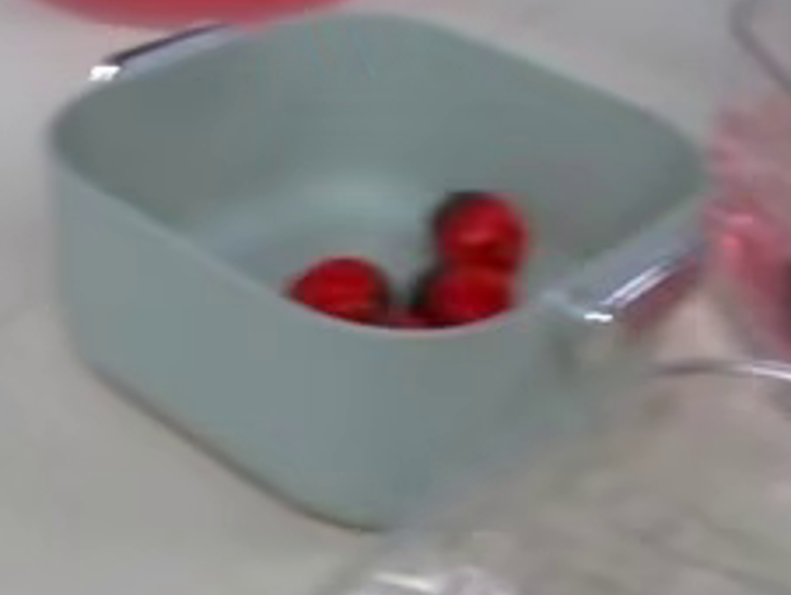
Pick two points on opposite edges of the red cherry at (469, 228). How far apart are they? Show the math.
Physical size ≈ 2.9 cm
Endpoints: (432, 224), (529, 236)
Apparent size = √((529 − 432)² + (236 − 224)²) = 98 px
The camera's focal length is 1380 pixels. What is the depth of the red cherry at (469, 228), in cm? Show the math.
Depth = focal length × physical size ÷ apparent size = 1380 × 2.9 ÷ 98 = 40.8 cm
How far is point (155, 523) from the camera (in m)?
0.331
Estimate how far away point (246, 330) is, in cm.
31.7
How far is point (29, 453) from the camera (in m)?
0.348
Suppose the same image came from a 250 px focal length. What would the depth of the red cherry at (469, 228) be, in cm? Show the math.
Depth = focal length × physical size ÷ apparent size = 250 × 2.9 ÷ 98 = 7.4 cm
